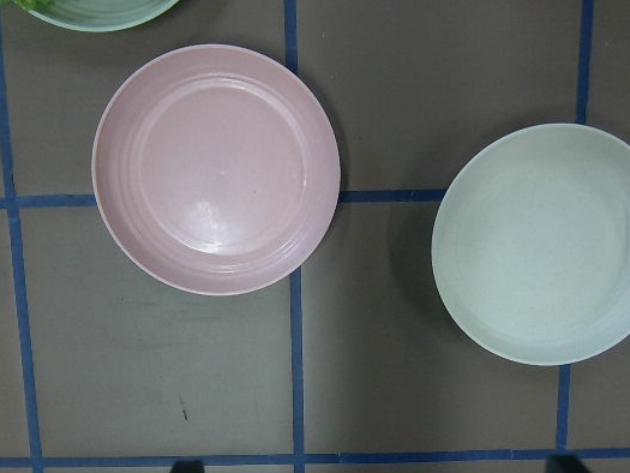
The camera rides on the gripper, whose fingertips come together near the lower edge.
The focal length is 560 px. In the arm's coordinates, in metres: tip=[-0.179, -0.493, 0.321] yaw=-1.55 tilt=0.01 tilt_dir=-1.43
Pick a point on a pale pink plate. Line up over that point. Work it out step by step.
Pale pink plate: at (217, 168)
Spot straight below the gripper: (341, 292)
Offset right in the image ~ -0.104 m
Offset up in the image ~ 0.109 m
Image right, in the arm's axes = (cos(yaw), sin(yaw)) = (cos(-1.55), sin(-1.55)) = (0.021, -1.000)
Image up, in the arm's axes = (-sin(yaw), cos(yaw)) = (1.000, 0.021)
Move = offset right * image right + offset up * image up = -0.104 * (0.021, -1.000) + 0.109 * (1.000, 0.021) = (0.107, 0.106) m
New position = tip + move = (-0.179, -0.493) + (0.107, 0.106) = (-0.072, -0.387) m
Length of the move = sqrt(0.107**2 + 0.106**2) = 0.151 m
Lined up to begin with (within 0.02 m)? 0.151 >= 0.02, so no
